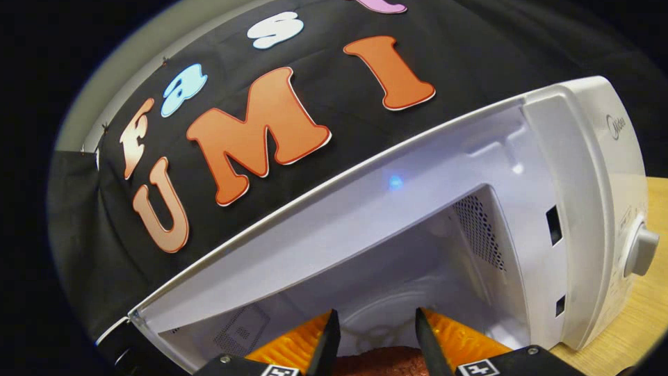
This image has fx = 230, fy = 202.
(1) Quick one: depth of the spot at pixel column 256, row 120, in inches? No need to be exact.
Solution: ~22 inches
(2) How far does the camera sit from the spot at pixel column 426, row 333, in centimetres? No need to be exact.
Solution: ~9 centimetres
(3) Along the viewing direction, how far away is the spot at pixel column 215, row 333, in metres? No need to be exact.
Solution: ~0.19 metres
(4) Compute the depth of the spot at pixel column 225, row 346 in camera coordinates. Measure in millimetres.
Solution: ~184 millimetres
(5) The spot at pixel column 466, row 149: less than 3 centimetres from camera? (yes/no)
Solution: no
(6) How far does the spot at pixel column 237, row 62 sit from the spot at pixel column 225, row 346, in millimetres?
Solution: ~803 millimetres
